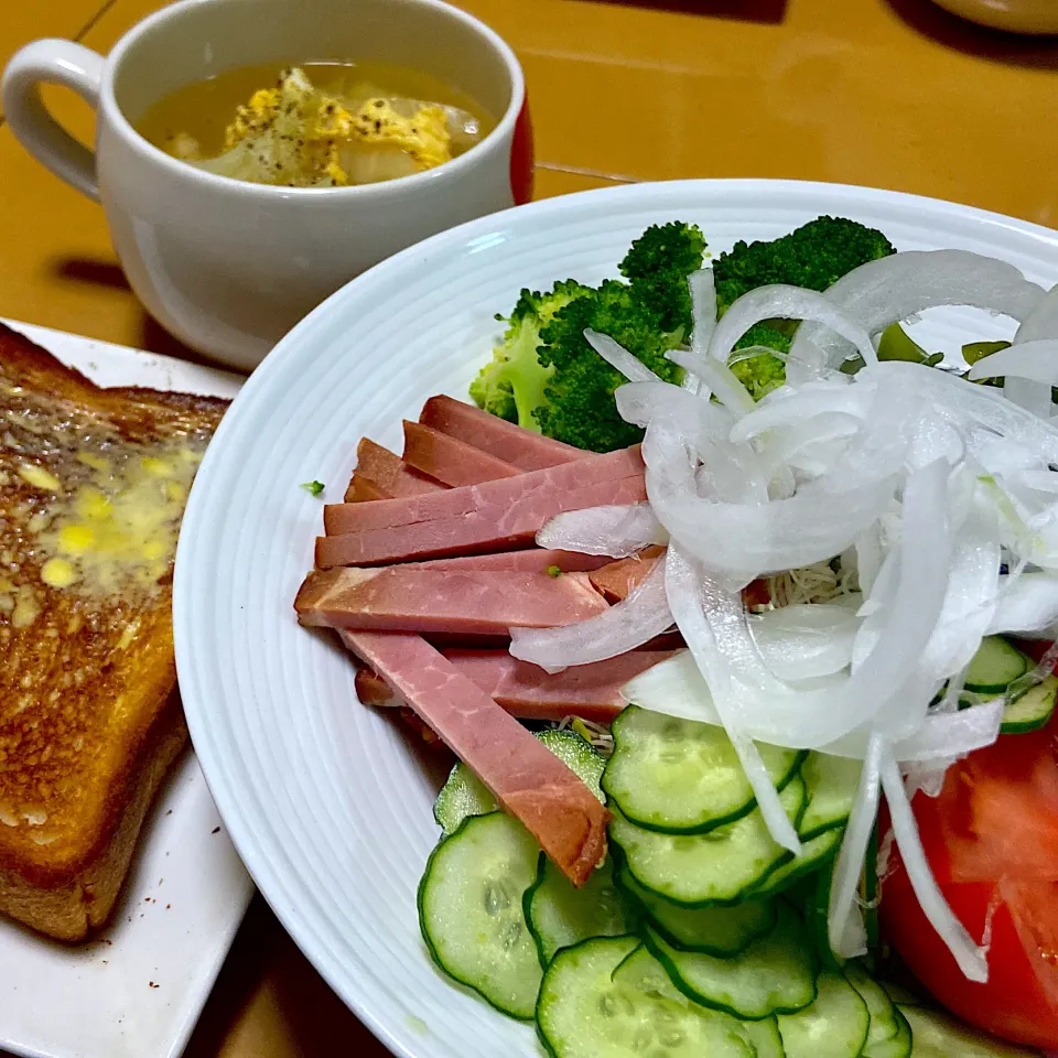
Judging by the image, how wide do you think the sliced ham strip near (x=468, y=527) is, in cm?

Around 1.3cm

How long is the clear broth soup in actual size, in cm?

Around 9.2cm

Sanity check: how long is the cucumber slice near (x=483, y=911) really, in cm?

Around 3.6cm

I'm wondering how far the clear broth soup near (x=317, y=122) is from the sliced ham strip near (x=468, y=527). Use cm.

Around 13.0cm

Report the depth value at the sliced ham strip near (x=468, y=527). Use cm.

Around 32.7cm

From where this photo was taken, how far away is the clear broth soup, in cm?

Around 39.5cm

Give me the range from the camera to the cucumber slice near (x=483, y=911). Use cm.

Around 28.8cm

